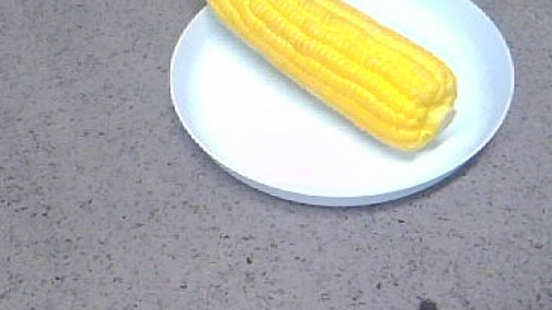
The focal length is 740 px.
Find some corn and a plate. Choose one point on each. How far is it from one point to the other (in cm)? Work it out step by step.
Corn: pixel (380, 80), depth ≈ 35.7 cm
Plate: pixel (260, 125), depth ≈ 39.8 cm
Offset in the image plane ≈ 6.1 cm
Depth offset = 39.8 − 35.7 = 4.1 cm
Total distance = √(offset in the image plane² + depth offset²) = √(6.1² + 4.1²) = 7.3 cm
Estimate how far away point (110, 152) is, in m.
0.397
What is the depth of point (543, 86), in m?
0.412
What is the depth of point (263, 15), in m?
0.393
